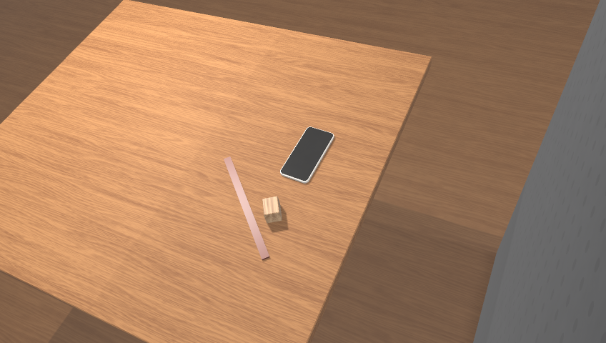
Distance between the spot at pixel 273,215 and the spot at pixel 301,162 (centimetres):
16.1
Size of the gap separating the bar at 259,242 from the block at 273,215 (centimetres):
2.0
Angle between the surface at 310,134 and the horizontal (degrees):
0
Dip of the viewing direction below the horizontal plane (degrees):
53
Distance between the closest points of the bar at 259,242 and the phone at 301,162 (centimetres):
9.2
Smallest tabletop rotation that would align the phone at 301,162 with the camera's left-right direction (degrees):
63
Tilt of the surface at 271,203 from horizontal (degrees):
0
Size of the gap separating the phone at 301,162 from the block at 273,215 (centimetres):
6.9
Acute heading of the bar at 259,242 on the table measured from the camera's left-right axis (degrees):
68
